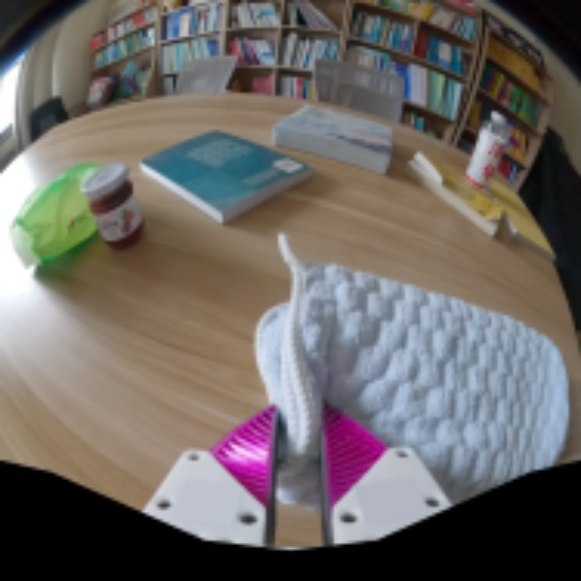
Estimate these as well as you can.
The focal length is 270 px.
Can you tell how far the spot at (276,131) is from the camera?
Around 43 cm.
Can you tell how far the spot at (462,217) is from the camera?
Around 39 cm.
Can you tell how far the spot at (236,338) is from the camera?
Around 22 cm.
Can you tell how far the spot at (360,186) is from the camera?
Around 39 cm.
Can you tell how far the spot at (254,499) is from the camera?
Around 7 cm.
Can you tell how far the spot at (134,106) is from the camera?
Around 77 cm.
